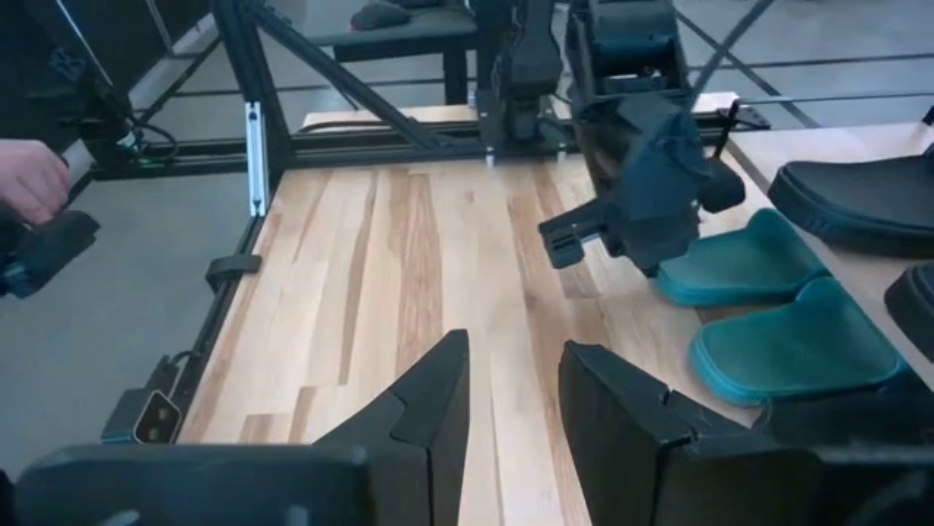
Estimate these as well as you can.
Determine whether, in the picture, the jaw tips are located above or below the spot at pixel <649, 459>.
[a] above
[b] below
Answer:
[a] above
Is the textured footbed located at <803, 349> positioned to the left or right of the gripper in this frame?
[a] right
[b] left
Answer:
[a] right
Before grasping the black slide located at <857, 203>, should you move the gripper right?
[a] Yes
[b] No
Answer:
[a] Yes
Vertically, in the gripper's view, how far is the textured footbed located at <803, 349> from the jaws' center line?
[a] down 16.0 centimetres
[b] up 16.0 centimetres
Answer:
[a] down 16.0 centimetres
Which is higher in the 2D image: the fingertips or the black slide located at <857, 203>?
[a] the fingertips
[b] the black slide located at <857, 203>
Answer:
[b] the black slide located at <857, 203>
